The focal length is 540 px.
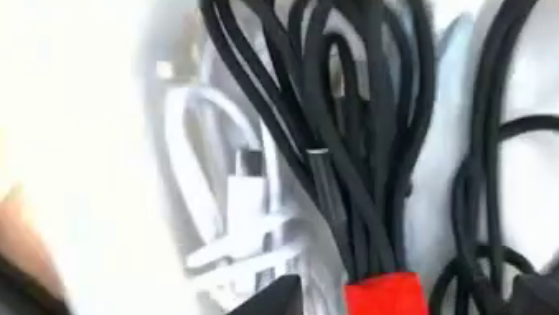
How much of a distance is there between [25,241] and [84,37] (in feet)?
0.241

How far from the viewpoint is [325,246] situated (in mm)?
163

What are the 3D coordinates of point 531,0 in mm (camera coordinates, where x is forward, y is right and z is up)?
(141, 69, 43)

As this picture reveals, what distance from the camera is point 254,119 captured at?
0.546 feet

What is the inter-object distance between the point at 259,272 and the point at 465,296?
0.213ft

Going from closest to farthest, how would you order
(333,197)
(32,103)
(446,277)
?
(333,197)
(446,277)
(32,103)

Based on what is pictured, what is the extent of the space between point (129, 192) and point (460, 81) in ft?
0.370

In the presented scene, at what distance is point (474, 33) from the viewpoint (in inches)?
6.06

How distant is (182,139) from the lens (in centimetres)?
17.2

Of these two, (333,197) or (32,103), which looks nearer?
(333,197)

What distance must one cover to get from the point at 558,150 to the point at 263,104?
0.091m

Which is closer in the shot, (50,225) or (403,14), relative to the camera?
(403,14)

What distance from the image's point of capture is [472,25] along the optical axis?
0.504 ft

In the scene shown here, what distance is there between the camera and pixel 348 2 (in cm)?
14.5

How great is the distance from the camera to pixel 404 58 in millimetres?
148

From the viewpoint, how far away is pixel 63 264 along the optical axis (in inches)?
7.71

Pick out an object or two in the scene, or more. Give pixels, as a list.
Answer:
- white cable [228,216]
- red band [385,312]

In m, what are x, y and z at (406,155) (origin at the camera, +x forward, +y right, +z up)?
(0.145, 0.035, 0.001)
